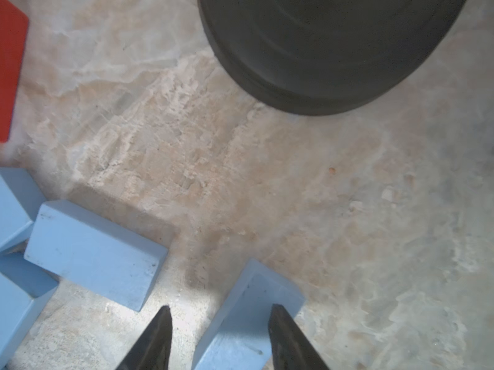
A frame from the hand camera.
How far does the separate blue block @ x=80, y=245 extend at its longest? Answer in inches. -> Looks like 2.5 inches.
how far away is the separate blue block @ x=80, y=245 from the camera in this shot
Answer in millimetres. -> The camera is 101 millimetres from the separate blue block @ x=80, y=245.
